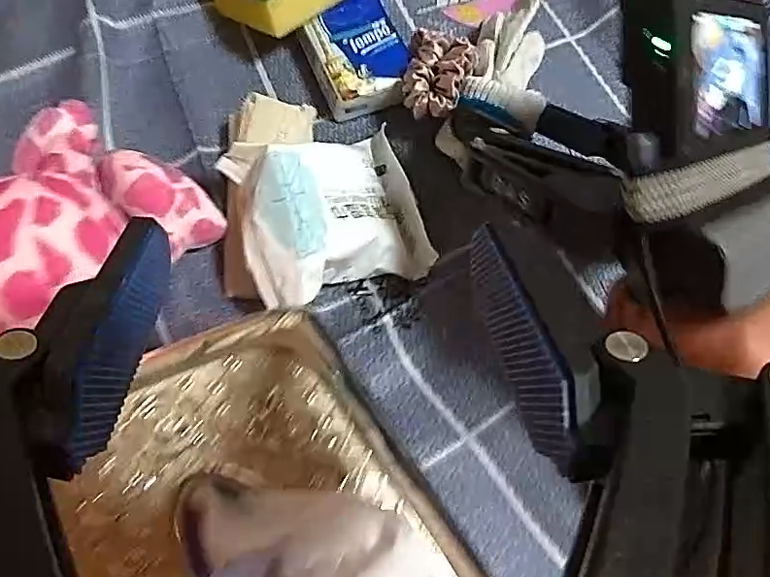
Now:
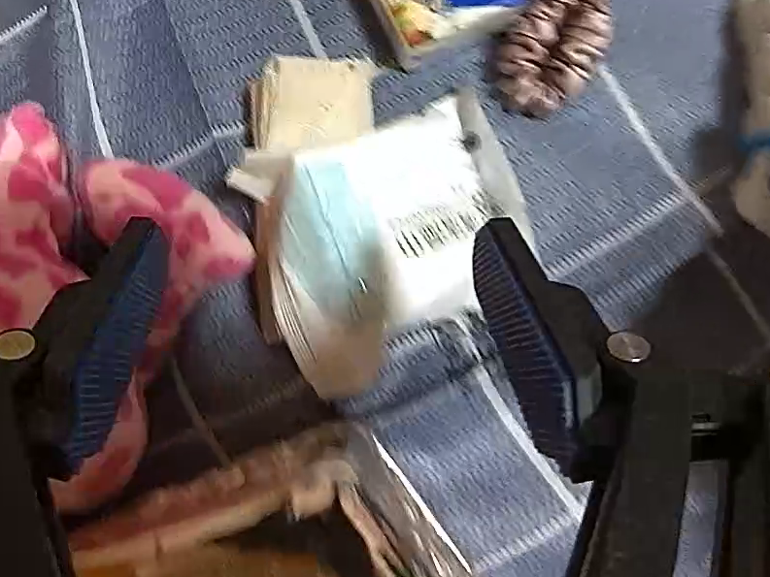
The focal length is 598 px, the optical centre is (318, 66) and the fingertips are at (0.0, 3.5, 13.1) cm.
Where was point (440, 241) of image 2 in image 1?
[359, 216]
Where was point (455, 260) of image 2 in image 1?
[369, 229]
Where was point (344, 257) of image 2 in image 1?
[298, 213]
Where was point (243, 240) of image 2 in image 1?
[219, 214]
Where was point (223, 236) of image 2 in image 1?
[208, 206]
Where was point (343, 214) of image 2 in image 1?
[299, 186]
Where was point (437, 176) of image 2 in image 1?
[359, 181]
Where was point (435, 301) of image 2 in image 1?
[355, 252]
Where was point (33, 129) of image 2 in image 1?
[81, 116]
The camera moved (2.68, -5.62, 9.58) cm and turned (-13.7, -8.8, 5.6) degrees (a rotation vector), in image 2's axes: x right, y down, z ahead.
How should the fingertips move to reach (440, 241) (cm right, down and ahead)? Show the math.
Match in image 1: (359, 216)
Lens distortion: small
Without the rotation = (359, 216) rotated by (13.7, 8.8, -5.6) degrees = (458, 63)
Disparity in y = 63 - 241 = -178 px
Pixels from centre = 63 - 66 = -3 px
Depth = (focal length * move down - pixels from centre * move ahead) / disparity = (598 * (-5.62) - (-3) * 9.58) / (-178) = (-3360.76 - (-28.74)) / (-178) = -3332.02 / (-178) = 18.7 cm
Right of the camera ~ 4.0 cm
Down from the camera ~ 5.7 cm
Offset = (right, down, depth) - fingertips = (4.0, 5.7, 18.7) - (0.0, 3.5, 13.1) = (4.0, 2.2, 5.6) cm
Between the fingers? no
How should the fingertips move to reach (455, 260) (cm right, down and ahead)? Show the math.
Match in image 1: (369, 229)
Lens distortion: small
Without the rotation = (369, 229) rotated by (13.7, 8.8, -5.6) degrees = (469, 74)
Disparity in y = 74 - 260 = -186 px
Pixels from centre = 74 - 66 = 8 px
Depth = (focal length * move down - pixels from centre * move ahead) / disparity = (598 * (-5.62) - 8 * 9.58) / (-186) = (-3360.76 - 76.64) / (-186) = -3437.4 / (-186) = 18.5 cm
Right of the camera ~ 4.5 cm
Down from the camera ~ 6.3 cm
Offset = (right, down, depth) - fingertips = (4.5, 6.3, 18.5) - (0.0, 3.5, 13.1) = (4.5, 2.8, 5.4) cm
Between the fingers? no
